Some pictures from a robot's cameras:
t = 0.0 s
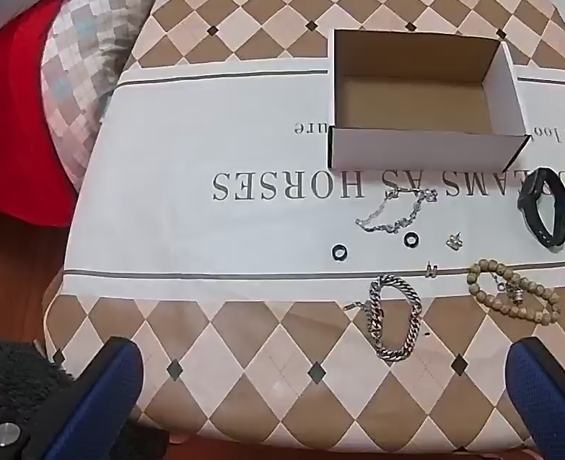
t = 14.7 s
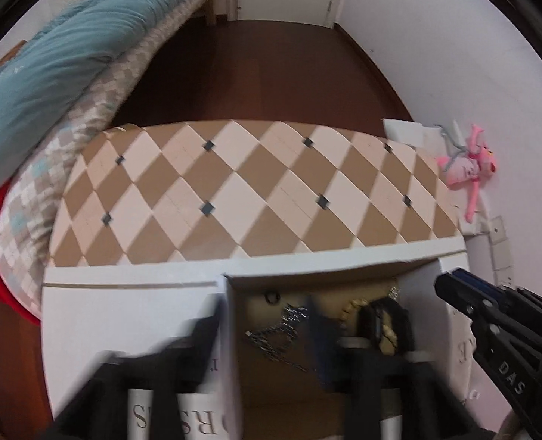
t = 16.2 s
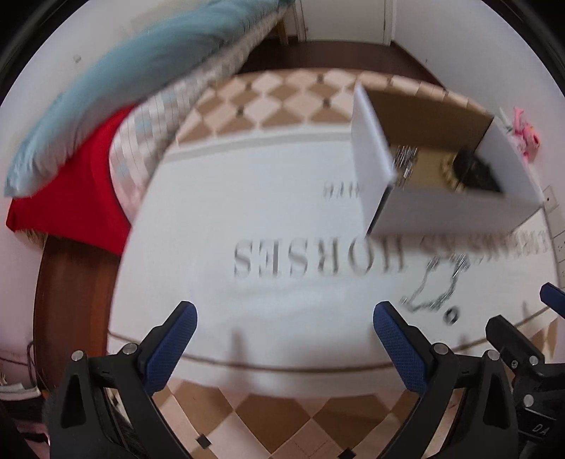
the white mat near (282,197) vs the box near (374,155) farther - the white mat
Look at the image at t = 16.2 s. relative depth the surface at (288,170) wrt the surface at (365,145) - 5.8 cm
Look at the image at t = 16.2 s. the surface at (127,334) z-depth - 16.3 cm
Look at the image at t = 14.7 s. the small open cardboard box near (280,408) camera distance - 15.7 cm
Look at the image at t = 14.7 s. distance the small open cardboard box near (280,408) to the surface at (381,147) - 33.7 cm
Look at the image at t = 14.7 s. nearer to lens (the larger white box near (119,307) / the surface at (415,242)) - the larger white box near (119,307)
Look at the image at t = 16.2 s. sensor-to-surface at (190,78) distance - 34.4 cm
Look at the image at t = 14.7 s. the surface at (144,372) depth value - 5.7 cm
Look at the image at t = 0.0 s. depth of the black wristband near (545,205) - 38.6 cm
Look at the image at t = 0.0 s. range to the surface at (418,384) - 34.0 cm
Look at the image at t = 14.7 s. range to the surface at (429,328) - 15.3 cm
